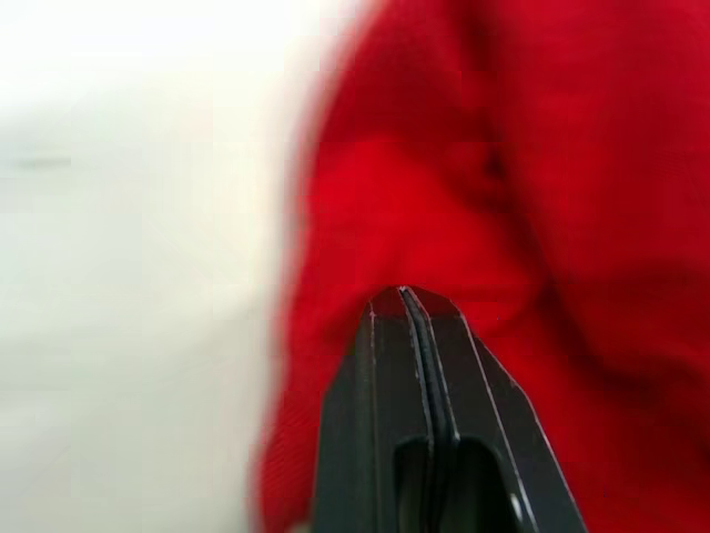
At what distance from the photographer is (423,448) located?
0.057 meters

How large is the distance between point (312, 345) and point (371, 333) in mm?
21

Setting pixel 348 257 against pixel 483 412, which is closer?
pixel 483 412

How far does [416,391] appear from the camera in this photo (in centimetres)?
6.2

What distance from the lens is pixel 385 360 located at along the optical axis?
6.6cm

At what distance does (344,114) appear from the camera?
0.299ft

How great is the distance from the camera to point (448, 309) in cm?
7.7

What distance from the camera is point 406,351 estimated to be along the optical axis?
0.067 m

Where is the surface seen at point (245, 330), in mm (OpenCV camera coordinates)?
(-23, 13, 90)

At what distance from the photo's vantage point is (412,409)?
0.196 feet

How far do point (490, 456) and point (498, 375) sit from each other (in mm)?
13

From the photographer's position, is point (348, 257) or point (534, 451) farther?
point (348, 257)

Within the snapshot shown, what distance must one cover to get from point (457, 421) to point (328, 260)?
0.043m

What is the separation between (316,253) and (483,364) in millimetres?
41

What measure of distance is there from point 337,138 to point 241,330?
1.76 inches

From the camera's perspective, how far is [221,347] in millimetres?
89

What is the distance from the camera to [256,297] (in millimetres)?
91

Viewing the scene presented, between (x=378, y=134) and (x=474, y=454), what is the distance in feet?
0.215

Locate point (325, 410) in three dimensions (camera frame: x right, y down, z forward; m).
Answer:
(-0.004, 0.021, 0.062)

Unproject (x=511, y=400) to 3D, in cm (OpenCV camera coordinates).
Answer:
(2.2, 1.9, 6.2)
